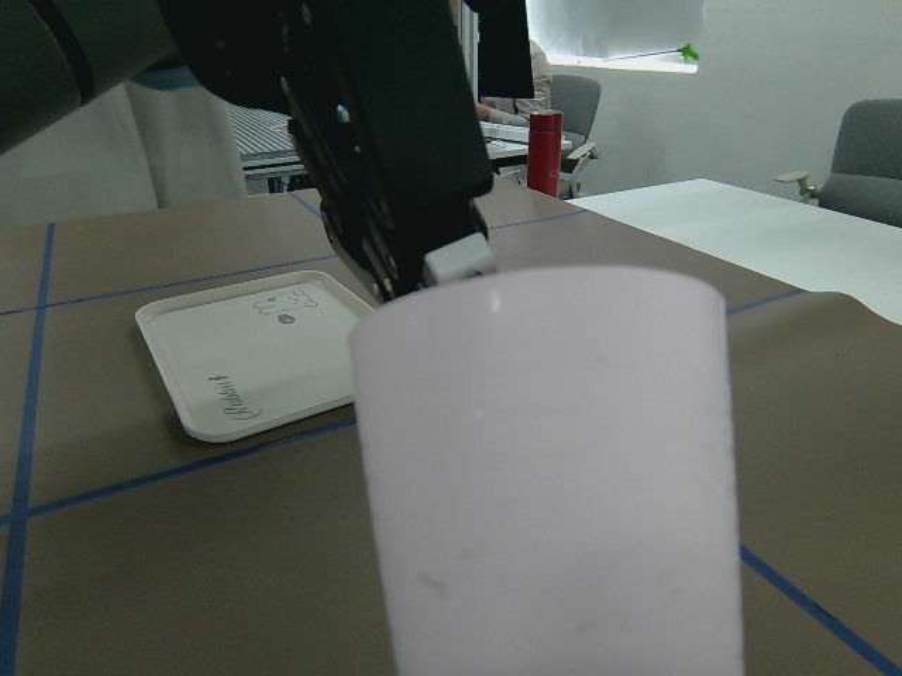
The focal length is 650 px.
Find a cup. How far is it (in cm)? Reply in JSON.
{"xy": [546, 423], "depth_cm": 13.3}
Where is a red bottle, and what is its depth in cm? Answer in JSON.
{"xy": [546, 126], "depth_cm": 125.2}
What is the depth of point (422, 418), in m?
0.14
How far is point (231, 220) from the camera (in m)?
1.08
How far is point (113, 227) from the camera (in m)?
1.06
